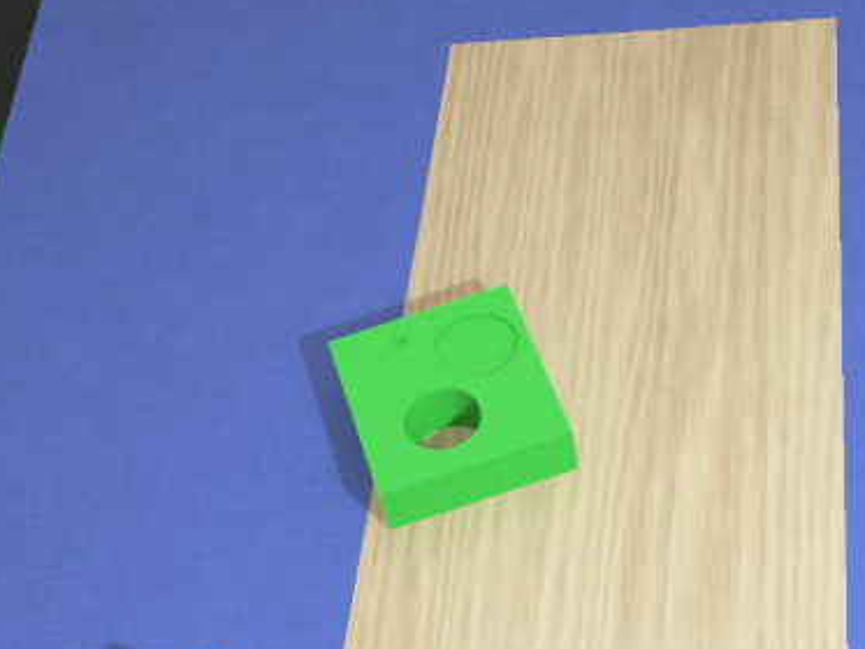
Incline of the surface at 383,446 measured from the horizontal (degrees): 0
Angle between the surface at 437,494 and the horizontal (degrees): 90
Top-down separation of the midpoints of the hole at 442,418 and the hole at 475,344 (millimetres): 54
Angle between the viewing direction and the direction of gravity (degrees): 43
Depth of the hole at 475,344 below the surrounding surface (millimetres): 5
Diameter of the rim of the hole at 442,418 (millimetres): 43
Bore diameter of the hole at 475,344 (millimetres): 49
